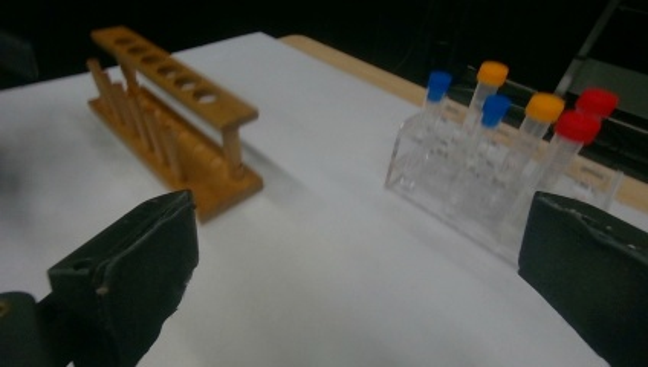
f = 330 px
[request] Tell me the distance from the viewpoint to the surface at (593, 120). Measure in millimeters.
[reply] 198
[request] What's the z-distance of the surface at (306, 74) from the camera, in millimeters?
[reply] 512
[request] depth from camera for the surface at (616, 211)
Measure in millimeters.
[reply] 329
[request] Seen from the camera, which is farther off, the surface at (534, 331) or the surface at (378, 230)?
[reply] surface at (378, 230)
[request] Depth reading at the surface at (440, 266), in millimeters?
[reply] 266
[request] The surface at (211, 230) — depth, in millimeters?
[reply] 277
